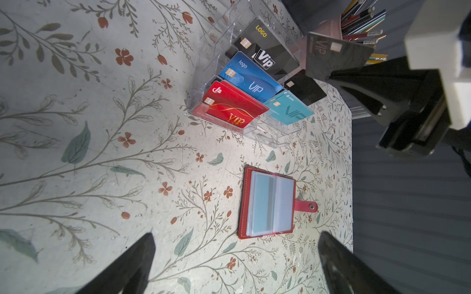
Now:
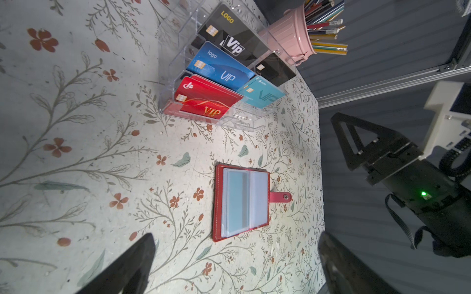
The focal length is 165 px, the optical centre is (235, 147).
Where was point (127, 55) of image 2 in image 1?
[179, 67]
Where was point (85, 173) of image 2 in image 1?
[143, 162]
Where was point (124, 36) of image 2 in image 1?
[178, 51]
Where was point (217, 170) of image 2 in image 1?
[246, 172]
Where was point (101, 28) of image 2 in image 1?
[163, 46]
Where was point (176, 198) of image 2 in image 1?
[210, 193]
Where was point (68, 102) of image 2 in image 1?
[136, 105]
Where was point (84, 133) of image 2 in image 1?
[145, 130]
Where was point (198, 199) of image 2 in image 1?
[227, 196]
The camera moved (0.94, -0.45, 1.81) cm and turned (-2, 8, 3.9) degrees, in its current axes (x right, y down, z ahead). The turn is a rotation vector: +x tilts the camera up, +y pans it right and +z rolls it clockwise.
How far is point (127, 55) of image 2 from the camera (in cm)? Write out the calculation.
Same point in image 1: (179, 67)
Lens distortion: small, but non-square pixels can throw off triangulation
Depth ≈ 17.5 cm
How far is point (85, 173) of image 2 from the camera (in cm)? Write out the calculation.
Same point in image 1: (143, 162)
Lens distortion: small
Corrected for the turn = (143, 162) rotated by (2, -8, -3.9) degrees = (112, 165)
Shift in x = 112 - 85 = 27 px
Pixels from centre = 112 - 235 = -123 px
Depth = (focal length · move right - pixels from centre · move ahead) / shift = (165 · 0.94 - (-123) · 1.81) / 27 = (155.1 - (-222.63)) / 27 = 377.73 / 27 = 14.0 cm
